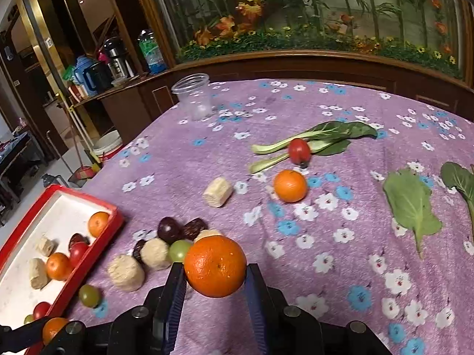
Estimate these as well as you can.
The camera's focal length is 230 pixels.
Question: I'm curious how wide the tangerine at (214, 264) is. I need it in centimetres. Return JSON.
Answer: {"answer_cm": 3.2}

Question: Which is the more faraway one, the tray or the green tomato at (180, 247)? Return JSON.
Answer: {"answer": "tray"}

